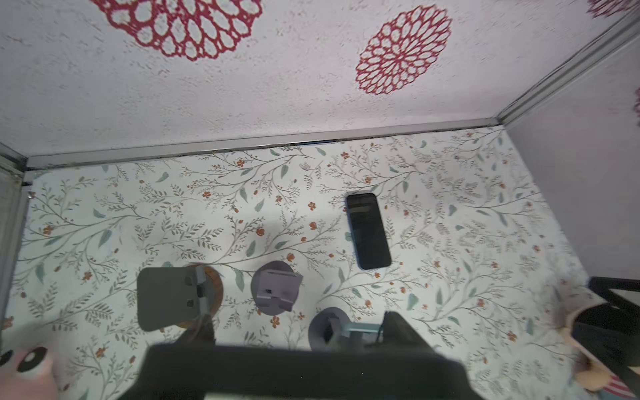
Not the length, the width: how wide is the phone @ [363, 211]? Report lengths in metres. 0.070
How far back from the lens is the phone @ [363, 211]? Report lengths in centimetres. 47.1
